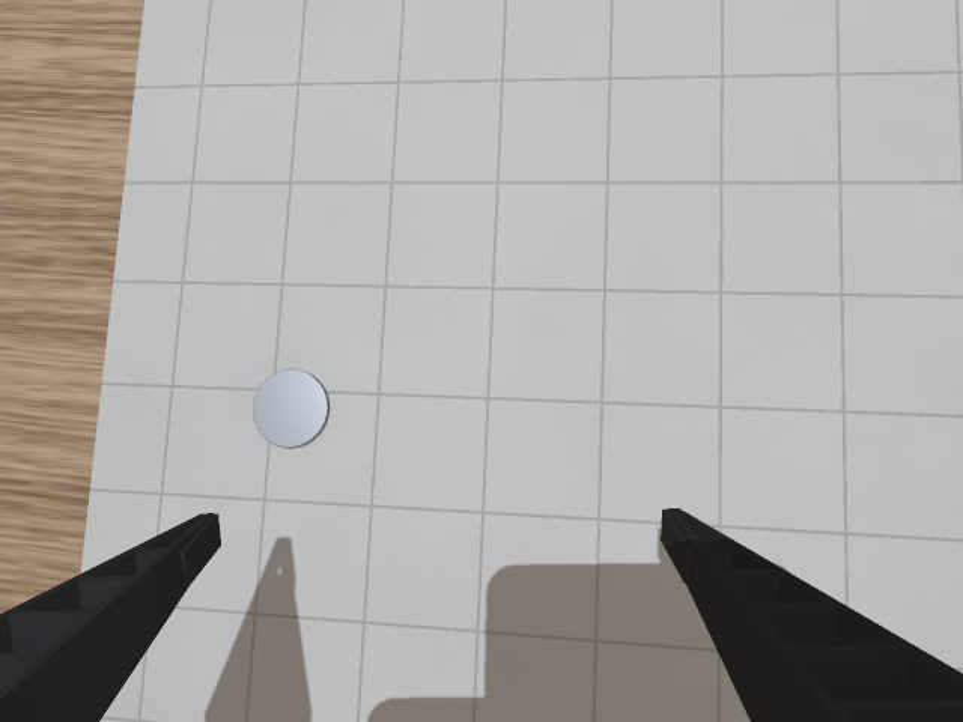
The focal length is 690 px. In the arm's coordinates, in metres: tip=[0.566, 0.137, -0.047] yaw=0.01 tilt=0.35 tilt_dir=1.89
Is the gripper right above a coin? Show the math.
Coin: at (291, 408)
Where the gripper would land: (464, 511)
Offset right in the picture ≈ -0.050 m
Offset up in the picture ≈ 0.029 m
Picture right, in the arm's axes = (cos(yaw), sin(yaw)) = (cos(0.01), sin(0.01)) = (1.000, 0.010)
Picture up, in the arm's axes = (-sin(yaw), cos(yaw)) = (-0.010, 1.000)
Move = offset right × picture right + offset up × picture up = -0.050 × (1.000, 0.010) + 0.029 × (-0.010, 1.000) = (-0.050, 0.029) m
Target = tip + move = (0.566, 0.137) + (-0.050, 0.029) = (0.516, 0.166) m
Distance to move = √((-0.050)² + 0.029²) = 0.058 m
Lined up (within 0.02 m)? 0.058 ≥ 0.02, so no
